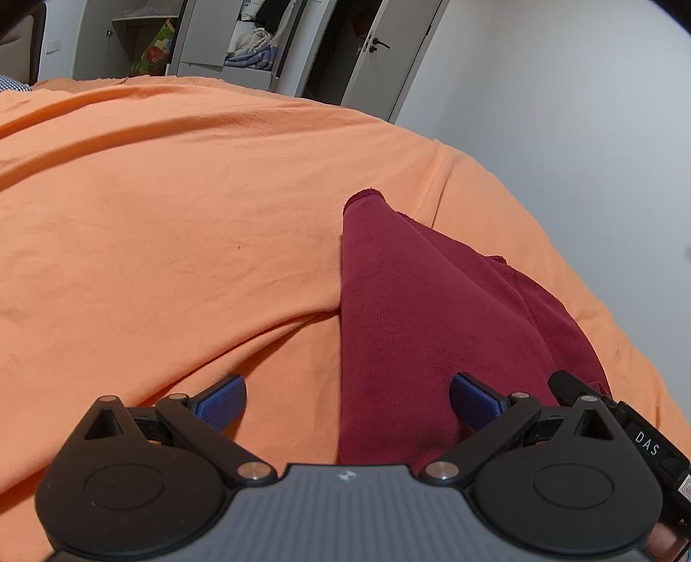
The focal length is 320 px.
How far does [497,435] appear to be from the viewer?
7.5 centimetres

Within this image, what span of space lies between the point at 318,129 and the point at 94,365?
0.492 meters

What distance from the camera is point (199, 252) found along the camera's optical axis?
0.645ft

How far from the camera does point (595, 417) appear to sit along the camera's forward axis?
0.075 m

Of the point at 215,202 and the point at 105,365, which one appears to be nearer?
the point at 105,365

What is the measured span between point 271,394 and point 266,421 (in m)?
0.015

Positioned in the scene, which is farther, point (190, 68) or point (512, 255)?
point (190, 68)

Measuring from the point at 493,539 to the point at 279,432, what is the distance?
116mm

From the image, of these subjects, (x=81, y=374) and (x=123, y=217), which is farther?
(x=123, y=217)

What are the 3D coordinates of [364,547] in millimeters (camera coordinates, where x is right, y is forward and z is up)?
(2, 46, -46)

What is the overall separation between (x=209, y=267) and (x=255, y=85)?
266.3cm

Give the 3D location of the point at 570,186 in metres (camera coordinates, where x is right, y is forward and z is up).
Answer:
(1.113, 1.292, 0.552)

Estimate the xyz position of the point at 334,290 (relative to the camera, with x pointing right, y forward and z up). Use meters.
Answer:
(-0.010, 0.208, 0.003)

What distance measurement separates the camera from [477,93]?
1962 millimetres

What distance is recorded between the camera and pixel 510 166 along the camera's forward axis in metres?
1.705

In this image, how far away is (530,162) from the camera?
1550 mm

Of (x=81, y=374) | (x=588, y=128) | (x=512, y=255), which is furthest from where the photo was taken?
(x=588, y=128)

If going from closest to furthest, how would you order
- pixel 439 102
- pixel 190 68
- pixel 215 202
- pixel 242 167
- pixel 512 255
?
pixel 215 202
pixel 242 167
pixel 512 255
pixel 190 68
pixel 439 102

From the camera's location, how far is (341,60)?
10.301ft

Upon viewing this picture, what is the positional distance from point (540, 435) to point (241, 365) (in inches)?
5.40

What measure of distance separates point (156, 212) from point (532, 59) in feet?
7.560

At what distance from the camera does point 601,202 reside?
3.685ft

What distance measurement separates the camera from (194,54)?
181.9 cm
